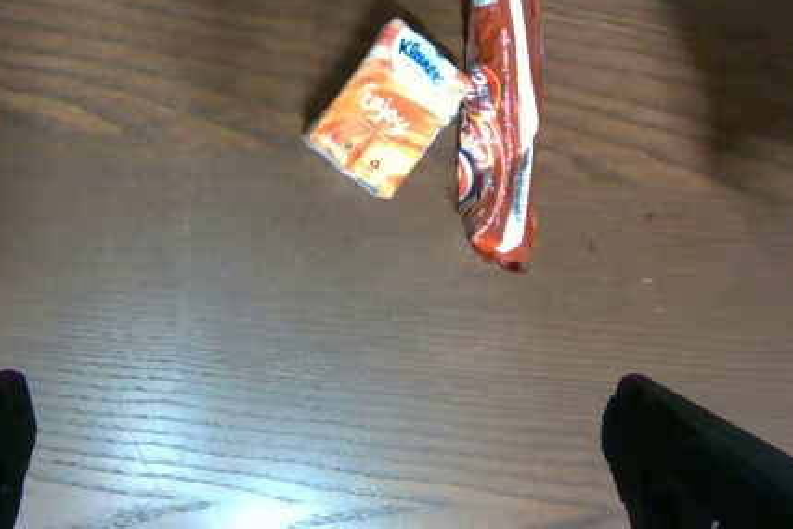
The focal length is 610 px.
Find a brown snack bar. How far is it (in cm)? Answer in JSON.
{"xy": [502, 104], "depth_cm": 30.4}
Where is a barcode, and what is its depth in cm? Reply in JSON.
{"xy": [526, 158], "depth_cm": 30.3}
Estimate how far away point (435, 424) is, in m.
0.318
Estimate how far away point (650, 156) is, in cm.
33.6
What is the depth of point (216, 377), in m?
0.305
